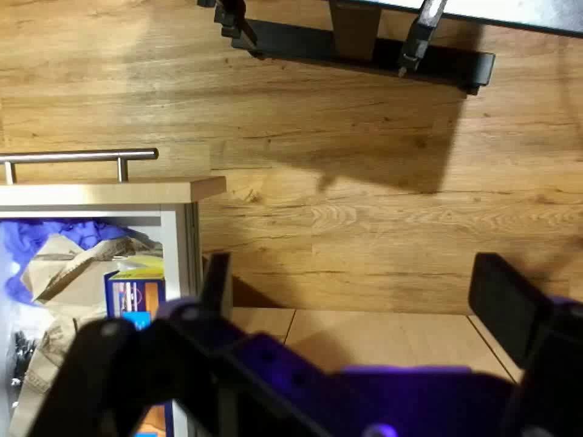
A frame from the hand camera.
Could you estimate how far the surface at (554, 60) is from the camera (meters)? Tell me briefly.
Around 1.11 m.
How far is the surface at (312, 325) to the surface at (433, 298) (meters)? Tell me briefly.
0.38 m or so.
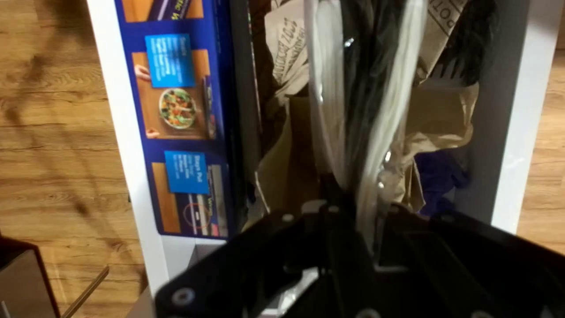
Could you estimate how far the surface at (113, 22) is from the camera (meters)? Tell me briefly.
Around 0.18 m.
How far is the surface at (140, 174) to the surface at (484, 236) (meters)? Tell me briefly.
0.19 m or so.
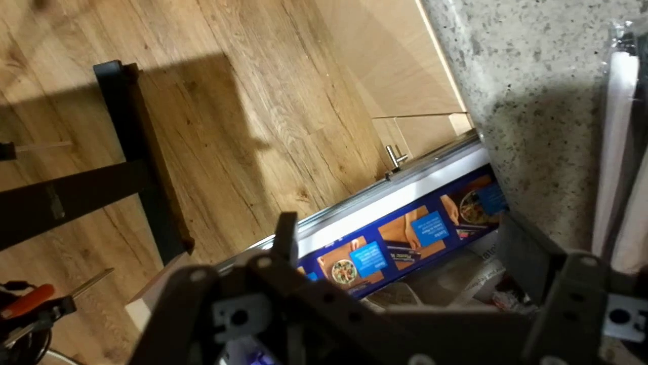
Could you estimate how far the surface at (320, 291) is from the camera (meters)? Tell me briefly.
Around 0.09 m.
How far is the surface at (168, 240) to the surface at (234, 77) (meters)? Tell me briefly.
0.51 m or so.
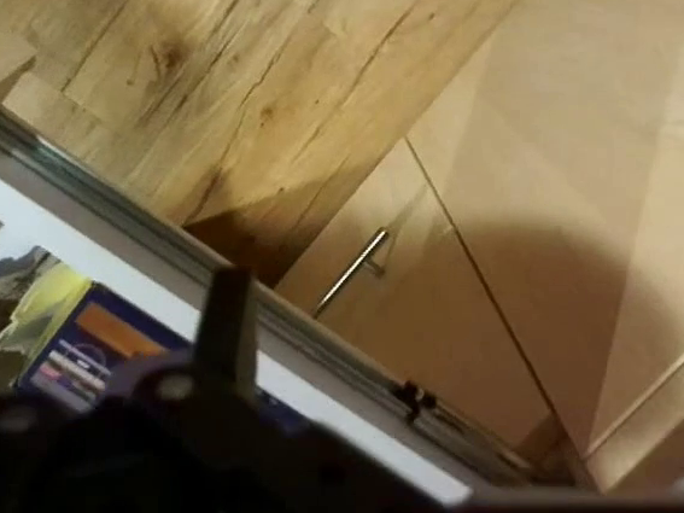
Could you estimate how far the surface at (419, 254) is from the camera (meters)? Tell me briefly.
Around 0.82 m.
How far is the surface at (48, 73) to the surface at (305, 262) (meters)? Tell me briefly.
0.41 m or so.
